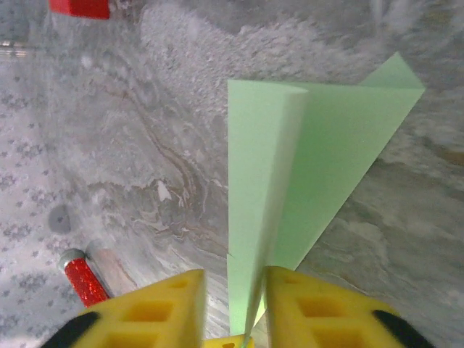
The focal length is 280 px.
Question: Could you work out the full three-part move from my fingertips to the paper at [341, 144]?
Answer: right by 0.038 metres, up by 0.038 metres and forward by 0.027 metres

